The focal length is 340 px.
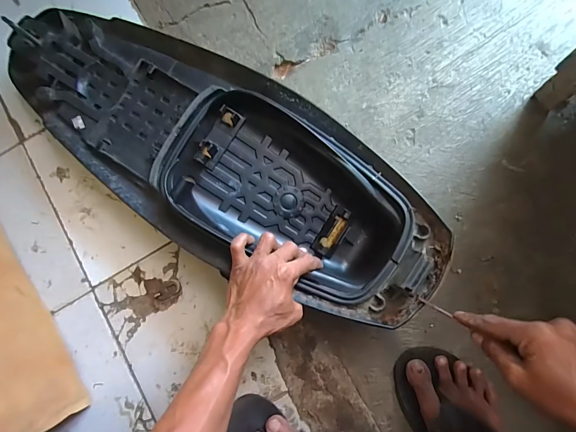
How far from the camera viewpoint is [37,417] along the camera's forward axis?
1.412 feet

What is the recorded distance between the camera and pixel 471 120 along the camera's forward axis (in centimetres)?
54.8

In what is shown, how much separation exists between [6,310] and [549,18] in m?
0.92

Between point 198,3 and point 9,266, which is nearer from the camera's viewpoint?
point 9,266

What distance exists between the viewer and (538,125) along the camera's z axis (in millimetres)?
538

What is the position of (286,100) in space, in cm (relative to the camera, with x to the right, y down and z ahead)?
(-0.2, -16.3, 49.7)

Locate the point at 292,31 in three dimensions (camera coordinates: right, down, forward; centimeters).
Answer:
(0.8, -31.6, 60.6)

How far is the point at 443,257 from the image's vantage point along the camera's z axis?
0.42 metres

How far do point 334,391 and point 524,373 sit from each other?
284mm

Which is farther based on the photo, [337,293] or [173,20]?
[173,20]

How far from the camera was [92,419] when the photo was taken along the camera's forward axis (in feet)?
1.71

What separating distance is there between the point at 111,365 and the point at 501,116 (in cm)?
72.8

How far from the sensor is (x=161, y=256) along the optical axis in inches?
21.86

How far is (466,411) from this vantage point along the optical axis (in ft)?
1.49

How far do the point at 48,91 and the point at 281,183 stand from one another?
0.40 meters

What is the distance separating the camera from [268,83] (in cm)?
50.6

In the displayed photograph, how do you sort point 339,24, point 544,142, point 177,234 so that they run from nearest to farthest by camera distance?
point 177,234 → point 544,142 → point 339,24

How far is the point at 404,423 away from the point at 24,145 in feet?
2.56

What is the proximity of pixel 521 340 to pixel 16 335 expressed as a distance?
60.5cm

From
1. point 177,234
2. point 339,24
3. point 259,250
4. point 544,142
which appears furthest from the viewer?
point 339,24

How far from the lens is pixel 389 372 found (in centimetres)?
50.6

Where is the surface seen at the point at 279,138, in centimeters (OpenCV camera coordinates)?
(-1.3, -10.9, 49.6)

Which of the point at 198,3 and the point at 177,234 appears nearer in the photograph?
the point at 177,234
